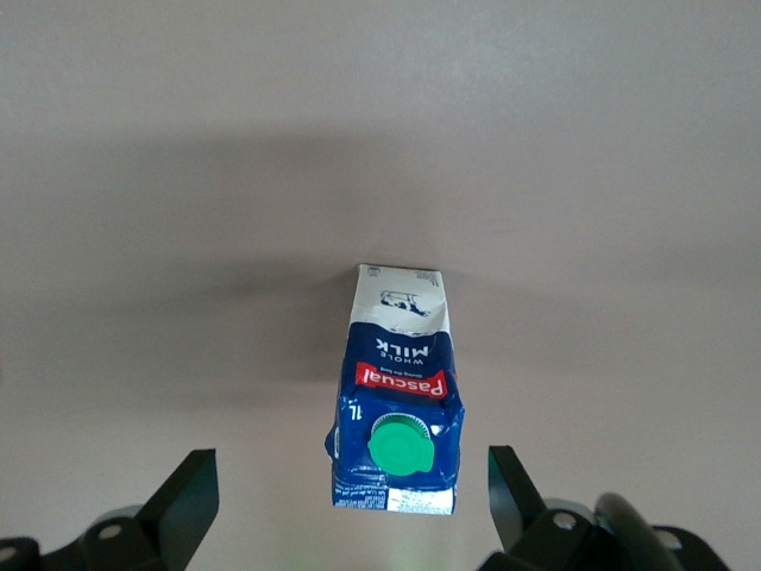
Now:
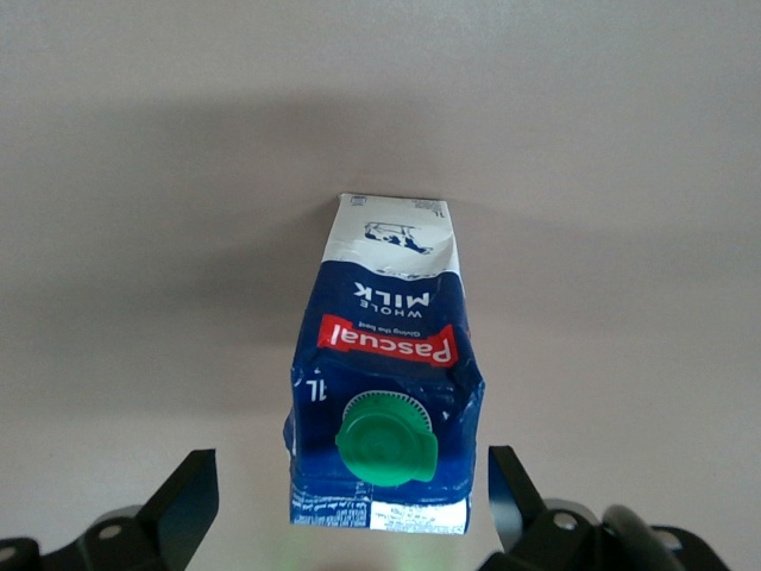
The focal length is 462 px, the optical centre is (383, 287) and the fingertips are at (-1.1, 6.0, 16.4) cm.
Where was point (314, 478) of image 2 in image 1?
[351, 472]
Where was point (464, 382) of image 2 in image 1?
[451, 409]
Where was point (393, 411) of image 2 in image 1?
[405, 427]
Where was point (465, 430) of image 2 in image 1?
[452, 440]
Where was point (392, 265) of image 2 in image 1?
[401, 325]
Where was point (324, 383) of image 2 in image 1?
[360, 408]
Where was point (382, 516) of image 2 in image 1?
[395, 501]
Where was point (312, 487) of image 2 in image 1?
[349, 478]
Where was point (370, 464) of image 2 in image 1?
[390, 461]
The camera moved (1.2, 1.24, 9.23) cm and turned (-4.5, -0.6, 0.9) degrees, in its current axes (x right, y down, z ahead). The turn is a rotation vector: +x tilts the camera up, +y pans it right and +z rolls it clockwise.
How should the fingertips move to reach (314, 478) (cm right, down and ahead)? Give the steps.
In image 1: (351, 472)
Lens distortion: small
Corrected for the turn = (351, 472) rotated by (4.5, 0.6, -0.9) degrees = (359, 431)
Parallax in y = 431 - 478 = -47 px
Pixels from centre = 431 - 287 = 144 px
Depth = (focal length * move down - pixels from centre * move ahead) / parallax = (462 * 1.24 - 144 * 9.23) / (-47) = (572.88 - 1329.12) / (-47) = -756.24 / (-47) = 16.1 cm
Right of the camera = (x - centre x) * depth / focal length = (314 - 383) * 16.1 / 462 = -2.4 cm
Down from the camera = (y - centre y) * depth / focal length = (478 - 287) * 16.1 / 462 = 6.7 cm
From the fingertips = (right, down, depth) - fingertips = (-2.4, 6.7, 16.1) - (-1.1, 6.0, 16.4) = (-1.3, 0.7, -0.3) cm
Would the fingertips close on that exact spot? yes
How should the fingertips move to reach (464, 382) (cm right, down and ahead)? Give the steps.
In image 1: (451, 409)
Lens distortion: small, but the parallax is too slight for a reliable depth
Estimated depth ~ 16.0 cm
Right of the camera = (x - centre x) * depth / focal length = (464 - 383) * 16.0 / 462 = 2.8 cm
Down from the camera = (y - centre y) * depth / focal length = (382 - 287) * 16.0 / 462 = 3.3 cm
From the fingertips = (right, down, depth) - fingertips = (2.8, 3.3, 16.0) - (-1.1, 6.0, 16.4) = (3.9, -2.7, -0.4) cm
Would the fingertips close on that exact spot? no
